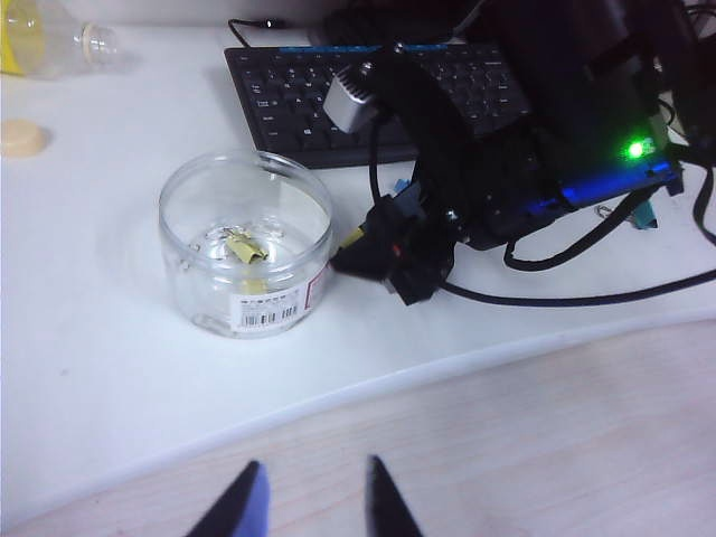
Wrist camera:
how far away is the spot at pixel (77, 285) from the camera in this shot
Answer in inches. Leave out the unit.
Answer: 12.4
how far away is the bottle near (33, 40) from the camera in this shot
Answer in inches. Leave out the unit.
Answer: 16.4
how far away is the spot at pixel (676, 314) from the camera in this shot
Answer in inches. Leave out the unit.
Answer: 15.5
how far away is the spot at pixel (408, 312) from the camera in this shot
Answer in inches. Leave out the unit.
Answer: 13.6
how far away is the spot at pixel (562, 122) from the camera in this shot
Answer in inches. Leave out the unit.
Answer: 8.6
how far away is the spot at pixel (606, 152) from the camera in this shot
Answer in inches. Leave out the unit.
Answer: 8.6
